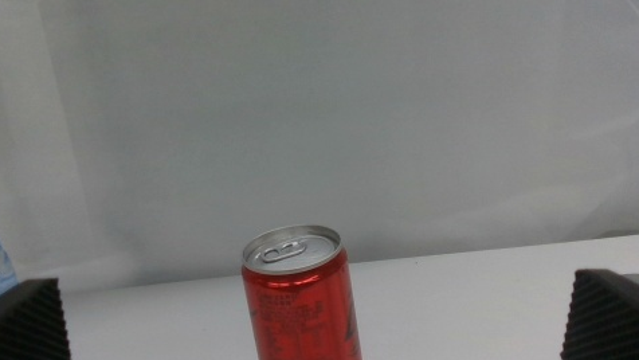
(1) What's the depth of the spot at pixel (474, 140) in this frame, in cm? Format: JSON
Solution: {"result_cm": 58.9}
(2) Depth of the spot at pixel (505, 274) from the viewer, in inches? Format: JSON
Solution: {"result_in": 21.8}
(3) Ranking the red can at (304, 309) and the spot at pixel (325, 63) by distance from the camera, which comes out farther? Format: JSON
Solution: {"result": "spot at pixel (325, 63)"}
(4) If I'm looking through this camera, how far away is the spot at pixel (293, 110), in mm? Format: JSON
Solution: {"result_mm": 575}
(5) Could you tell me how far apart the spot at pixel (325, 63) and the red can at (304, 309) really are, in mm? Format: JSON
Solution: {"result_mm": 316}
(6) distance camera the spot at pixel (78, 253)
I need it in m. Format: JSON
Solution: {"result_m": 0.629}
